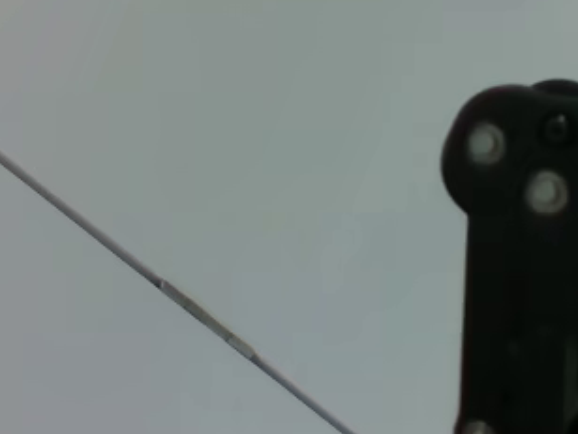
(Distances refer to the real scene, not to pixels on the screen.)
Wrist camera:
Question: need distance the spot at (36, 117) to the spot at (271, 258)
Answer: 10.5 cm

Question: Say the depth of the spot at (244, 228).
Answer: 44.0 cm

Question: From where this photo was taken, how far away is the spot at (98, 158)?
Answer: 41.4 cm

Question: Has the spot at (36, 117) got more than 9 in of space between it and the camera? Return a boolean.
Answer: True

